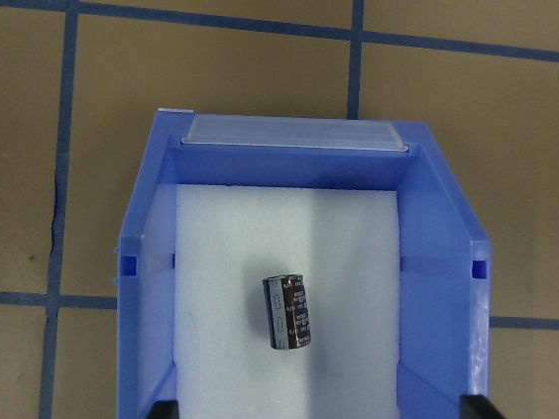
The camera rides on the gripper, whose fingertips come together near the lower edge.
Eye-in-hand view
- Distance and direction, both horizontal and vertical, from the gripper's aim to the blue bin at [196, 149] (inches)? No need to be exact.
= left by 3; up by 4
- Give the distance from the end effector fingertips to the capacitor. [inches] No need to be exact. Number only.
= 7
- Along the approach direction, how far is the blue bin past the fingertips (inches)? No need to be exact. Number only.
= 7
